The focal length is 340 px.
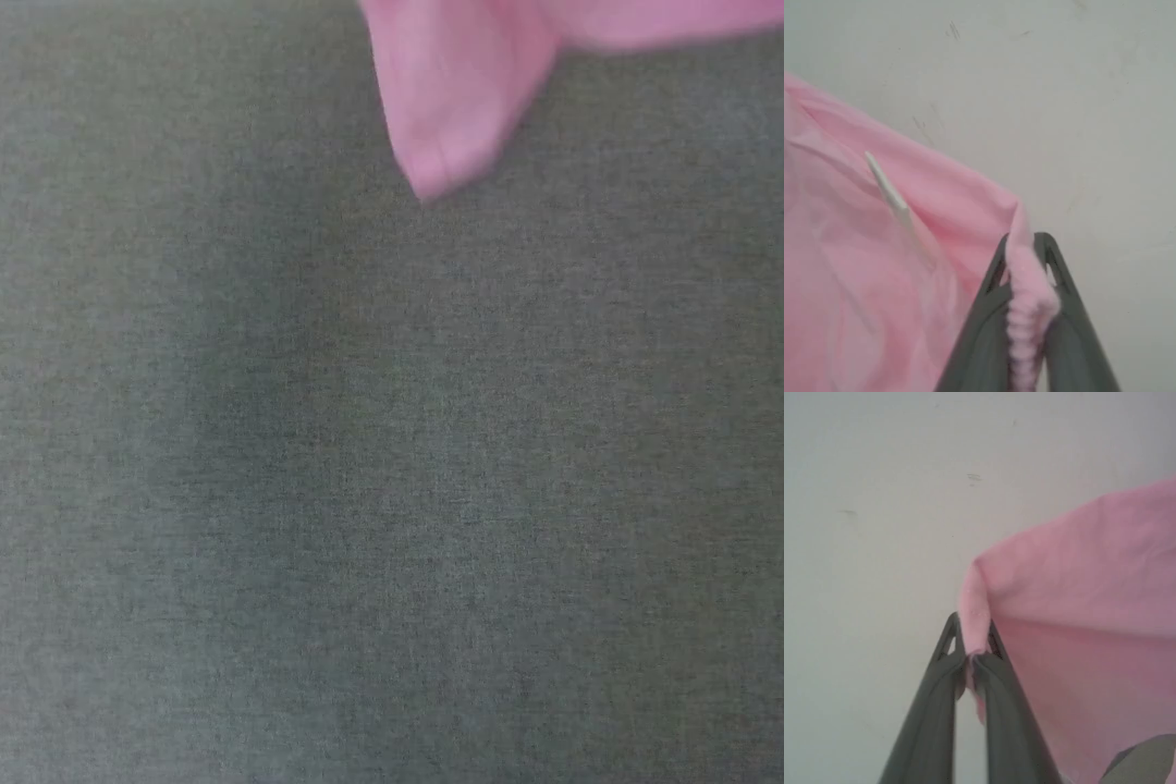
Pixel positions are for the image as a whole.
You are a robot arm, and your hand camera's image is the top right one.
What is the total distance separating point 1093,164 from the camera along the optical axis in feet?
0.847

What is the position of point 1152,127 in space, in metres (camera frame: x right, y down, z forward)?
(0.128, -0.051, 0.235)

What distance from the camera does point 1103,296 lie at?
0.884 ft

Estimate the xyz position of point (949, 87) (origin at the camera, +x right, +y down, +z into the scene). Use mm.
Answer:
(-27, -100, 316)

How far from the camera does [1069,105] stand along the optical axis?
0.260 metres

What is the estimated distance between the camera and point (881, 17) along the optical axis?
334 mm

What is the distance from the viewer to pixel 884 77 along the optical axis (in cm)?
35.2

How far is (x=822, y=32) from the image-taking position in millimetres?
372

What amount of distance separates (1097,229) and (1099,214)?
0.013m

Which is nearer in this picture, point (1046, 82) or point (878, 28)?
point (1046, 82)

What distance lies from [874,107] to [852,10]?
94 mm

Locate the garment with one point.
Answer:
[784, 268]

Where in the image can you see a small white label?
(889,189)

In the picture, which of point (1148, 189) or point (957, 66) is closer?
point (1148, 189)

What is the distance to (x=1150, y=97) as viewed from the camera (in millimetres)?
233

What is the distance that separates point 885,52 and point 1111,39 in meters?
0.216

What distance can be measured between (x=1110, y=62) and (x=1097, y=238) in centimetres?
13.9

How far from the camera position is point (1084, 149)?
25.9 centimetres
